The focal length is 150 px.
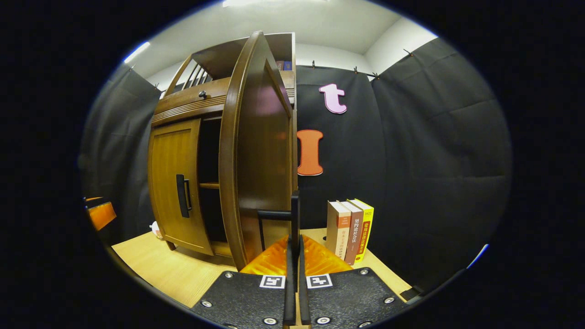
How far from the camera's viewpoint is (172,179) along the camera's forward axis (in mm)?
382

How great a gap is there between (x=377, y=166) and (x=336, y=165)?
315mm

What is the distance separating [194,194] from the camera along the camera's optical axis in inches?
15.04

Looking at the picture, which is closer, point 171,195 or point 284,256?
point 284,256

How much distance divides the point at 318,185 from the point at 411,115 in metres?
0.86

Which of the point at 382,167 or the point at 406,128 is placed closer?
the point at 406,128

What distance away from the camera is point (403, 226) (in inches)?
28.13

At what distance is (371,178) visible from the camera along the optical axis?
92.0 centimetres

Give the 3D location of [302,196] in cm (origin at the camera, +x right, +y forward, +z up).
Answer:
(5.8, 91.9, -21.0)

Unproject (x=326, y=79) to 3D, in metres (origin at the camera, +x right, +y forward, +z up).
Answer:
(0.268, 0.957, 0.804)

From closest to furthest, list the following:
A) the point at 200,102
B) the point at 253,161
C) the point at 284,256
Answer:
the point at 284,256 → the point at 253,161 → the point at 200,102

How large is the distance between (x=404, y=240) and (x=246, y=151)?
3.757ft

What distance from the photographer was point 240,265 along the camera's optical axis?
3.85 inches

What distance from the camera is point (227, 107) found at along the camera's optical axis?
0.10 metres

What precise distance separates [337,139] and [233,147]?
91.7cm

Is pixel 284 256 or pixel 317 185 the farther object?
pixel 317 185

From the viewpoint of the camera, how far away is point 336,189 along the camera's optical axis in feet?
3.03

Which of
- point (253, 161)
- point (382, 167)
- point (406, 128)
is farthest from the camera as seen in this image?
point (382, 167)

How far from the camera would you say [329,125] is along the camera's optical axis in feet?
3.06

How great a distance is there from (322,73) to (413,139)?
0.90 meters

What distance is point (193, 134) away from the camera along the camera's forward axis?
38.2 centimetres

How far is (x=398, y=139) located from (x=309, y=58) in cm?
115.3

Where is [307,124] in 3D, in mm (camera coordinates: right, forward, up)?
(96, 927, 325)
